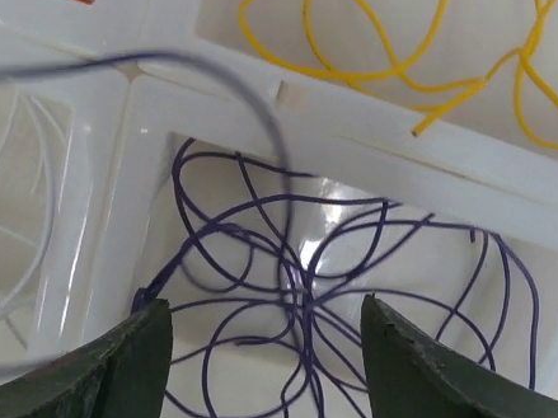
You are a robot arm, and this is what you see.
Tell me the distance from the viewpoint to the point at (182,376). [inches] I'd estimate 8.2 in.
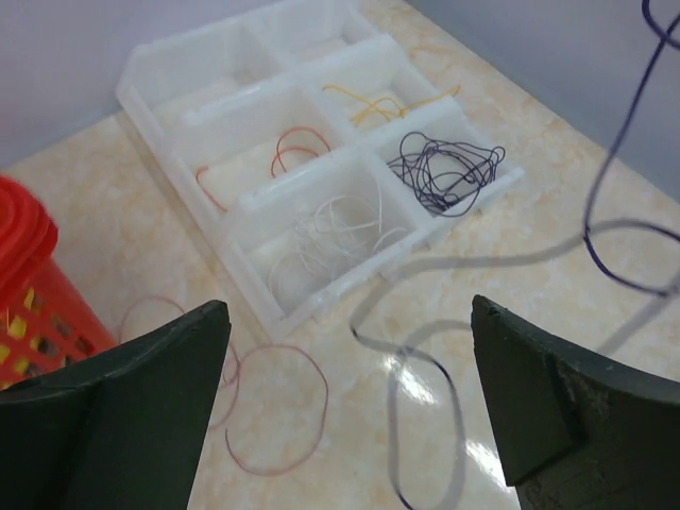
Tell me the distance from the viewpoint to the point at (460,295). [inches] I'd estimate 18.5 in.
